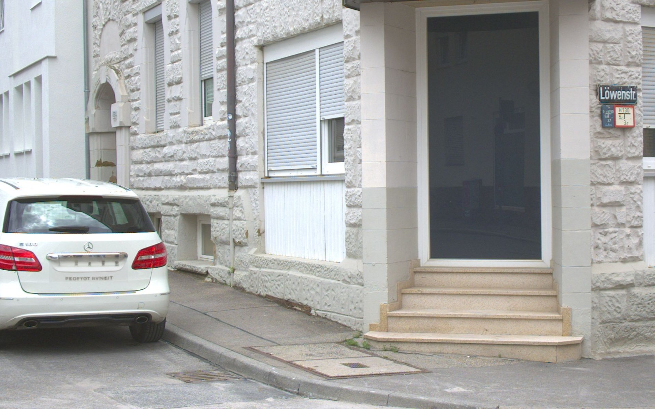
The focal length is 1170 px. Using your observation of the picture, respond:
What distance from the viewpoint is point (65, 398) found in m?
8.59

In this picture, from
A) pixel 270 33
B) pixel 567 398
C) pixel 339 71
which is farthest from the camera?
pixel 270 33

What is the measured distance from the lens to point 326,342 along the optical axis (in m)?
10.8

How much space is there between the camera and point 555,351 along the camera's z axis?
9.72 m

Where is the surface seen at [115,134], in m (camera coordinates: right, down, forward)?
(-3.64, -1.13, 20.29)

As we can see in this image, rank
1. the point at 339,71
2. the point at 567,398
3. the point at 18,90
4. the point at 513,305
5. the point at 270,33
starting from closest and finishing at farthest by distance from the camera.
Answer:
the point at 567,398 < the point at 513,305 < the point at 339,71 < the point at 270,33 < the point at 18,90

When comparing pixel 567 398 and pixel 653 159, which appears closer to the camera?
pixel 567 398

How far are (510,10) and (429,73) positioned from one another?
3.10 ft

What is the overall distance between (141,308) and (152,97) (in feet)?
26.8

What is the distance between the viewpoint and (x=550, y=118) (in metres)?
10.5

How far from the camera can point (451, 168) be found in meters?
11.0

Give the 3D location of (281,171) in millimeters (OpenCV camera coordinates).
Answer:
(-504, -331, 13482)

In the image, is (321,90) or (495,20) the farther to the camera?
(321,90)

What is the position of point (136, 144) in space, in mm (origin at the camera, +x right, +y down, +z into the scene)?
(-3017, -887, 18723)

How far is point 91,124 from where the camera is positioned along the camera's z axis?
24.0m

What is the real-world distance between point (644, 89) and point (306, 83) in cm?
391

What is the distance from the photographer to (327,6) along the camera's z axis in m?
11.9

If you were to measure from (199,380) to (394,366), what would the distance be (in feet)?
5.28

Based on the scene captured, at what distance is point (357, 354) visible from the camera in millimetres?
10221

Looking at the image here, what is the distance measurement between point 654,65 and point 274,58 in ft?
15.5

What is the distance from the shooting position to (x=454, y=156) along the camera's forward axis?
432 inches

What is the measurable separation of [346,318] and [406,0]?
3.27 meters
